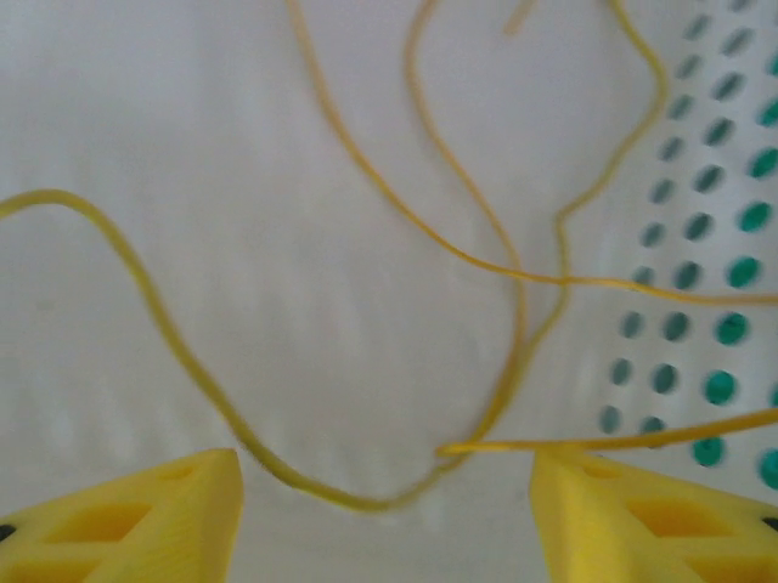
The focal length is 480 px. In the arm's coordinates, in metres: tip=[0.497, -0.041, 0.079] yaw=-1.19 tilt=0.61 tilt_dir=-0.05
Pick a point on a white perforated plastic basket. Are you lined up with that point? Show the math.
White perforated plastic basket: pixel (358, 343)
Spot straight below the gripper: (336, 426)
Gap right in the picture ~ 0.007 m
Gap up in the picture ~ 0.024 m
Picture right, in the arm's axes = (cos(yaw), sin(yaw)) = (cos(-1.19), sin(-1.19)) = (0.372, -0.928)
Picture up, in the arm's axes = (-sin(yaw), cos(yaw)) = (0.928, 0.372)
Move = gap right * picture right + gap up * picture up = 0.007 * (0.372, -0.928) + 0.024 * (0.928, 0.372) = (0.025, 0.002) m
Goal = tip + move = (0.497, -0.041) + (0.025, 0.002) = (0.522, -0.039) m
Length of the move = sqrt(0.025**2 + 0.002**2) = 0.025 m
Lined up (within 0.02 m)? 0.025 >= 0.02, so no
